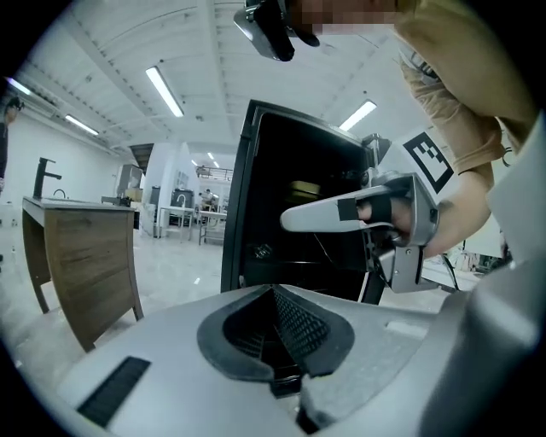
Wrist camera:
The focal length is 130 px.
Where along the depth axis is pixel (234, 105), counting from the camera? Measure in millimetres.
around 2492 mm
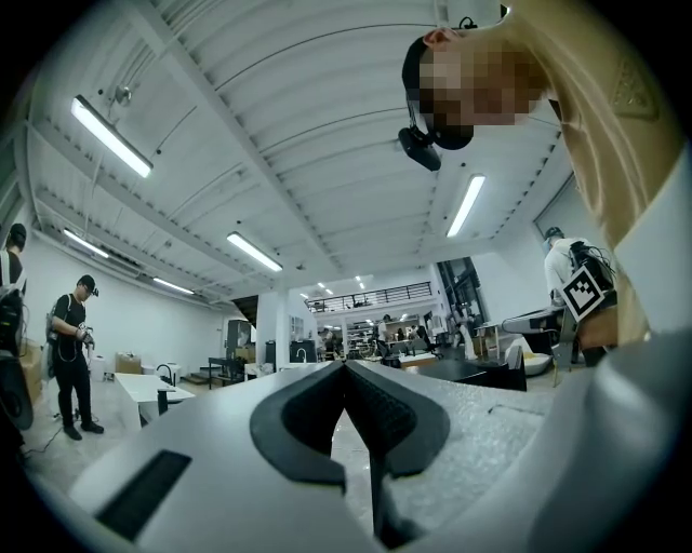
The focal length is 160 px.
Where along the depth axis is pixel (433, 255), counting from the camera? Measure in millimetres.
around 2995 mm
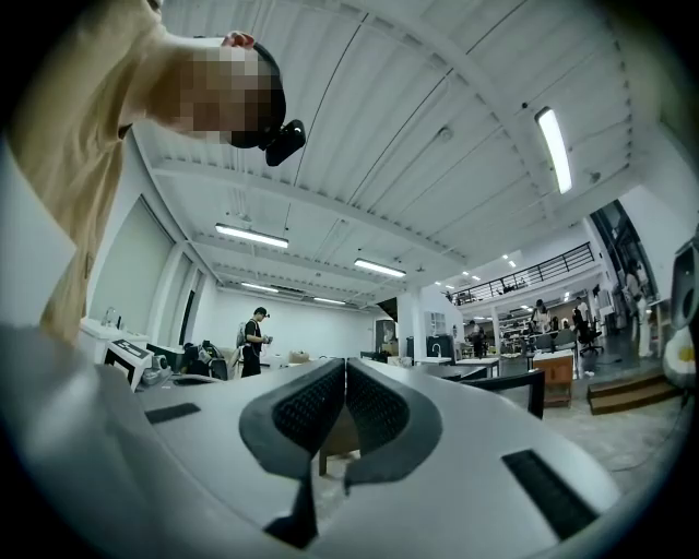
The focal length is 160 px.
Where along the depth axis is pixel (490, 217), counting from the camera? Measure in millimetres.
around 2119 mm
